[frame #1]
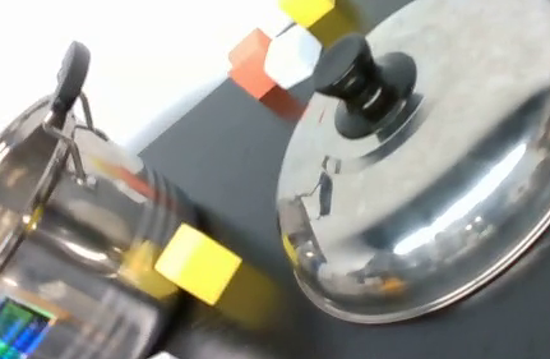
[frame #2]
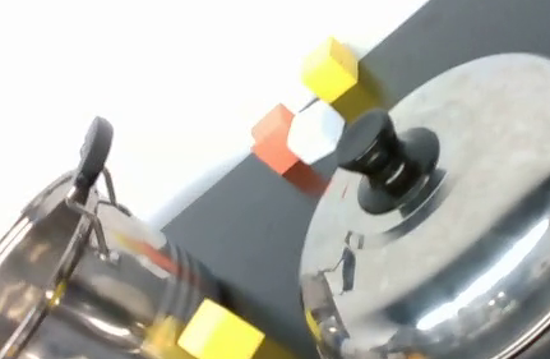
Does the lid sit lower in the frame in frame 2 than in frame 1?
Yes.
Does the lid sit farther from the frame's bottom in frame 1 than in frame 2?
Yes.
